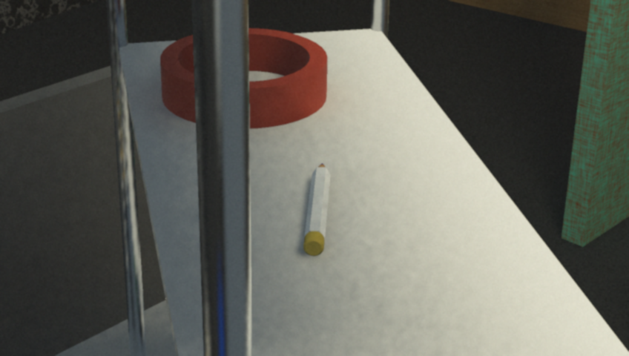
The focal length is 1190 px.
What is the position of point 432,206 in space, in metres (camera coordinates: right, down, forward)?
(0.057, 0.014, 0.577)

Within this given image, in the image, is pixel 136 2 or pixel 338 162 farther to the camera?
pixel 136 2

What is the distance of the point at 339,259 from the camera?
1.744 ft

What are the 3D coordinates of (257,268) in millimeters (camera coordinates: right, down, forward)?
(-25, 40, 523)

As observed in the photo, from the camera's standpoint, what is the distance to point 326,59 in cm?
68.4

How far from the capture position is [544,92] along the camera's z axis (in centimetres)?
343.8

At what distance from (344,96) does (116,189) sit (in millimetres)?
435

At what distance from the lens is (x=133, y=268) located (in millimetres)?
840

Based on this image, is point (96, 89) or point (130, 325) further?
point (96, 89)

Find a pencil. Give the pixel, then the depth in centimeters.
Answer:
[317, 211], 55.3 centimeters

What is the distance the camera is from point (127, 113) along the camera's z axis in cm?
78.7

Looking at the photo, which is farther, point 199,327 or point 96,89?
point 96,89

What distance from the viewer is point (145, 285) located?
1.151m

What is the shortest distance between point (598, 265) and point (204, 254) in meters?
2.388

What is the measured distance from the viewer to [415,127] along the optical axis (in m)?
0.660

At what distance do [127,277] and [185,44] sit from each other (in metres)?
0.212

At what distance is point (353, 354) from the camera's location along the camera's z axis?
1.531ft

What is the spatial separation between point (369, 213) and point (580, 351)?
13.7 centimetres
